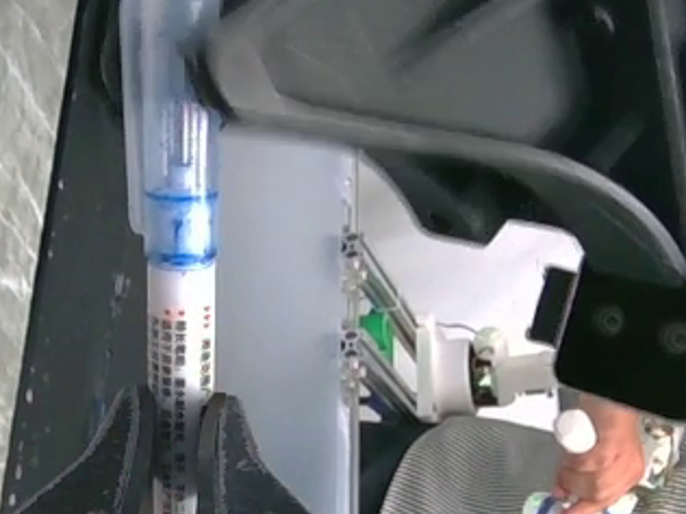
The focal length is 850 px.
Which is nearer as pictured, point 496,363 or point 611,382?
point 611,382

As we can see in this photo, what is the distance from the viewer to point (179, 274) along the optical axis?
12.8cm

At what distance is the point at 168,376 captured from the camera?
0.427 feet

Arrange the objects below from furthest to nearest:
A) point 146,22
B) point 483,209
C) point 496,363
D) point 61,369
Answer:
point 496,363 → point 61,369 → point 483,209 → point 146,22

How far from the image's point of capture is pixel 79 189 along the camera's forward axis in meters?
0.48

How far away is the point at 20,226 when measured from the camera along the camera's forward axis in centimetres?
42.2

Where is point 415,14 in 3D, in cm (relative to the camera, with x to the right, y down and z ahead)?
(1.1, -3.9, 14.4)

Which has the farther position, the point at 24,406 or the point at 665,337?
the point at 24,406

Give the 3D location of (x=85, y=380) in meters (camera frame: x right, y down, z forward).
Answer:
(-0.142, 0.068, 0.454)

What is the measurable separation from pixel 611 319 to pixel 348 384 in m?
0.70

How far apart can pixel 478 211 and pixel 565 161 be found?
4.3 centimetres

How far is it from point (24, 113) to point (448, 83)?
34.4 cm

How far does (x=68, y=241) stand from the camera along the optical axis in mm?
457

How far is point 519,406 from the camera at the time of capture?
1.17 meters

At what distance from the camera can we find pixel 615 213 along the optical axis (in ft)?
0.59

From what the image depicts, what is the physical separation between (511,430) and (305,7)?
3.108 ft

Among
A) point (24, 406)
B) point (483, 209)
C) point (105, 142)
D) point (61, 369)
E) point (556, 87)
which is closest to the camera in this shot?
point (556, 87)

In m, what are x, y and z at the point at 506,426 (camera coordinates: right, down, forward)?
(0.193, 0.203, 1.039)

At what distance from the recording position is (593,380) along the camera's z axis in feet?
0.76

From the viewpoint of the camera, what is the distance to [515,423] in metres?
1.05

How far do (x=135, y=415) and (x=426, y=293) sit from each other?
4.122 ft

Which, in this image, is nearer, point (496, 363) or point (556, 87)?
point (556, 87)

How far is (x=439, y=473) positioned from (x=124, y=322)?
578 mm
